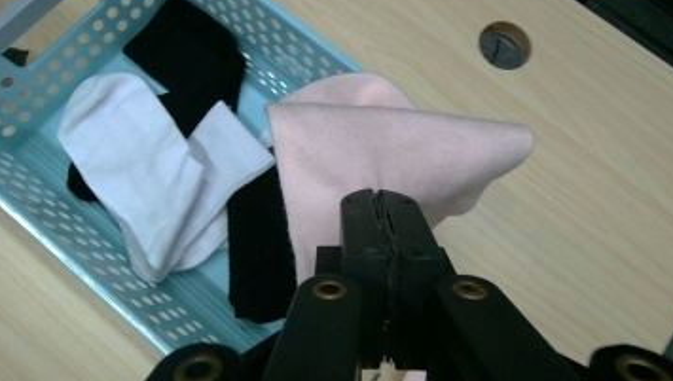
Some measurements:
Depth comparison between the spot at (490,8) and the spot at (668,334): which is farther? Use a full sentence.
Between the spot at (490,8) and the spot at (668,334), the more distant from the lens is the spot at (490,8).
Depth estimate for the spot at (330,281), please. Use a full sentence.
The spot at (330,281) has a depth from the camera of 2.9 in.
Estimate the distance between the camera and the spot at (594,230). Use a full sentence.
The z-distance from the camera to the spot at (594,230) is 13.5 in.
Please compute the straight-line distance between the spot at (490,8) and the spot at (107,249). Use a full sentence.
A string stretched from the spot at (490,8) to the spot at (107,249) would measure 15.2 in.
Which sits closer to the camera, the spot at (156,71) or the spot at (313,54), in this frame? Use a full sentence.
Of the spot at (156,71) and the spot at (313,54), the lower depth value goes to the spot at (313,54).
